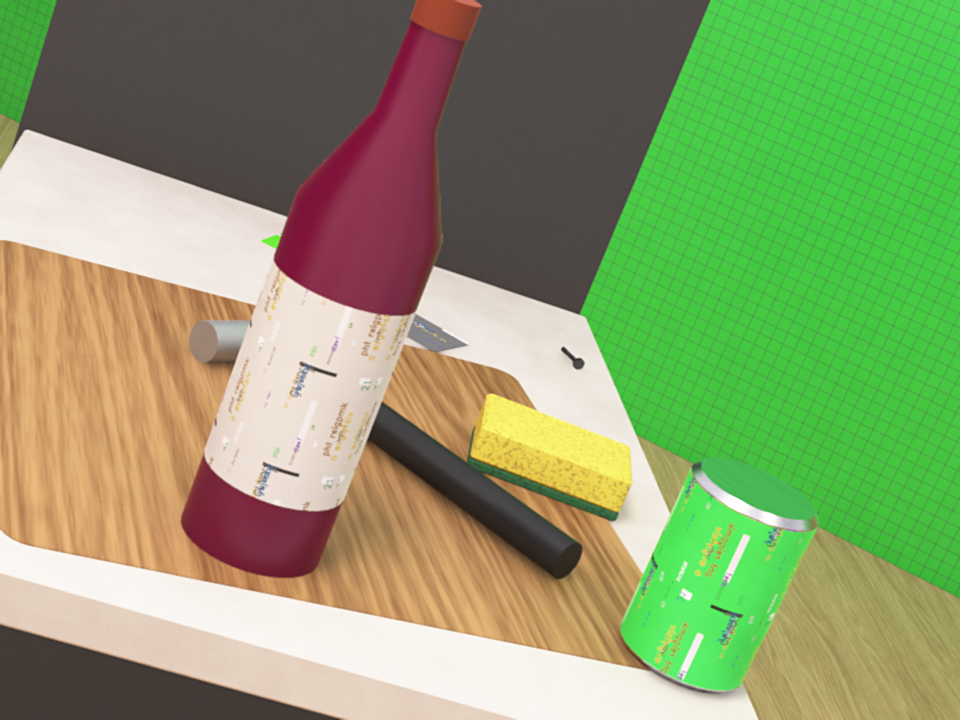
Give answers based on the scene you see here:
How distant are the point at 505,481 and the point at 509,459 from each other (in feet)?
0.051

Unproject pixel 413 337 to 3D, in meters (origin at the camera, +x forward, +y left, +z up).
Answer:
(1.342, 0.050, 0.017)

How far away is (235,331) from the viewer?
3.757 ft

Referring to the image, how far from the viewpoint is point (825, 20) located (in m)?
3.173

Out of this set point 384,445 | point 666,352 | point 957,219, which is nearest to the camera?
point 384,445

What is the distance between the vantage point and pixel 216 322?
1.141 m

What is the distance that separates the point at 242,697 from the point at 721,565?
913 mm

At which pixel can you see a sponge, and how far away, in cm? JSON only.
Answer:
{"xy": [551, 457], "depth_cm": 114.0}

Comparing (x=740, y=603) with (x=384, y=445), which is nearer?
(x=740, y=603)

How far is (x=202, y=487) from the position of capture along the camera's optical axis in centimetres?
91.1

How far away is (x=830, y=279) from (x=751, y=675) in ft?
2.953

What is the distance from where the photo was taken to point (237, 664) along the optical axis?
2.795 feet

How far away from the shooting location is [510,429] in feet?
3.765

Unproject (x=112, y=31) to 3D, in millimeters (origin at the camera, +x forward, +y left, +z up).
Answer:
(1514, 309, 277)

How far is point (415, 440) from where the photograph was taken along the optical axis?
1.092m

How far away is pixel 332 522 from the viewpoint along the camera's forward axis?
3.037ft

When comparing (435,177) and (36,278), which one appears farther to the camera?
(36,278)

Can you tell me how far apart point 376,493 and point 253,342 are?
19.7 cm
